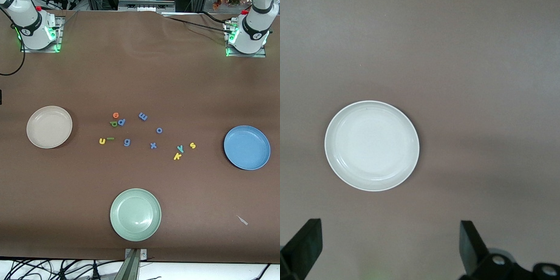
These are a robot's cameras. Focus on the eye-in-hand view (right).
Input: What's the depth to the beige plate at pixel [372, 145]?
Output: 20.0 inches
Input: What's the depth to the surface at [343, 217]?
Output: 22.0 inches
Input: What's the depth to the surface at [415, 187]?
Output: 21.4 inches
